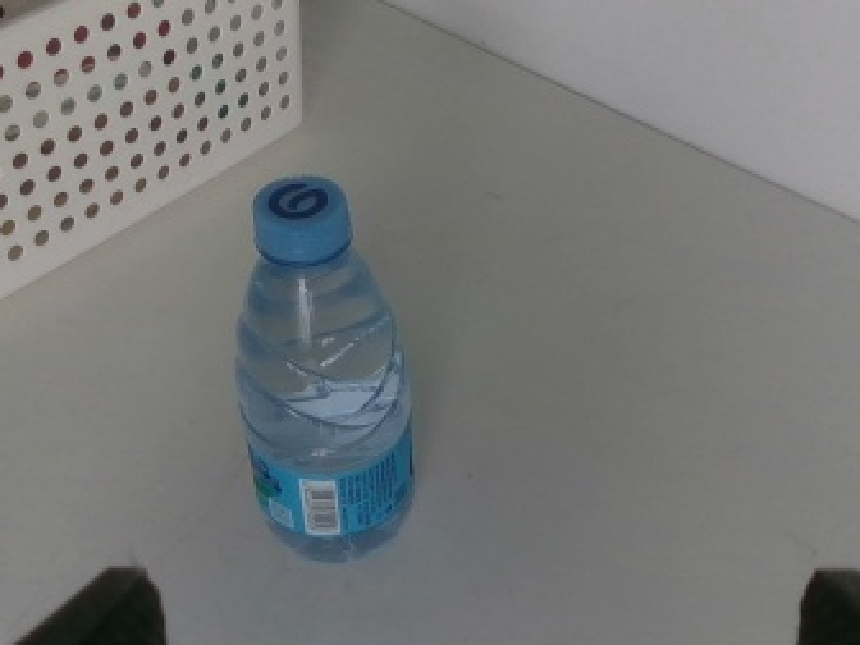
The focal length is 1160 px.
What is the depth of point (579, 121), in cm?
70.4
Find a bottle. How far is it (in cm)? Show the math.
Pixel: (323, 359)
Endpoints: (239, 380), (404, 356)
Apparent size = sqrt((404 - 239)^2 + (380 - 356)^2) = 167 px
True size ≈ 6.0 cm
Distance from the camera = focal length * true size / apparent size = 1160 * 6.0 / 167 = 41.7 cm
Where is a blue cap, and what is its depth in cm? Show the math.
Pixel: (300, 208)
Endpoints: (254, 221), (349, 221)
Apparent size = 349 - 254 = 95 px
True size ≈ 3.1 cm
Distance from the camera = focal length * true size / apparent size = 1160 * 3.1 / 95 = 37.9 cm
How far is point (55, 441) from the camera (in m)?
0.525
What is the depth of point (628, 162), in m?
0.671
